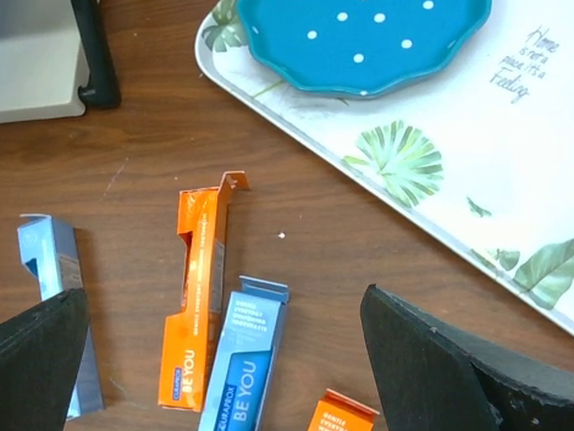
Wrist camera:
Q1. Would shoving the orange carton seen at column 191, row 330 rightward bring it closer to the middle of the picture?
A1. yes

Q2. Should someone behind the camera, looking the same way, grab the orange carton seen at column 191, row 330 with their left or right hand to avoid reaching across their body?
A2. left

